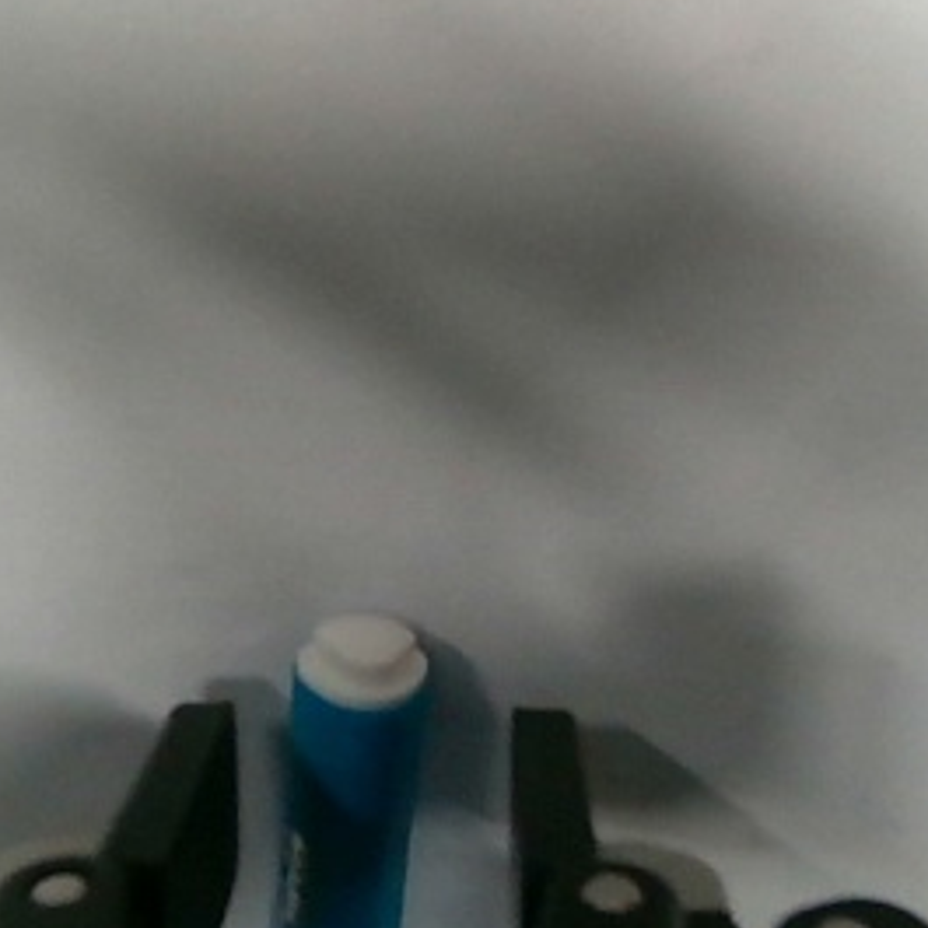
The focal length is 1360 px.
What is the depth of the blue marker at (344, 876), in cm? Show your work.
Real span ≈ 1.4 cm
Edges: (283, 870), (405, 882)
Span in pixels = √((405 − 283)² + (882 − 870)²) = 123 px
Distance = focal length × real span ÷ span in pixels = 1360 × 1.4 ÷ 123 = 15.5 cm
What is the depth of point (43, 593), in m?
0.166
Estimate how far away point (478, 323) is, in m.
0.155
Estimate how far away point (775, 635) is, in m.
0.162
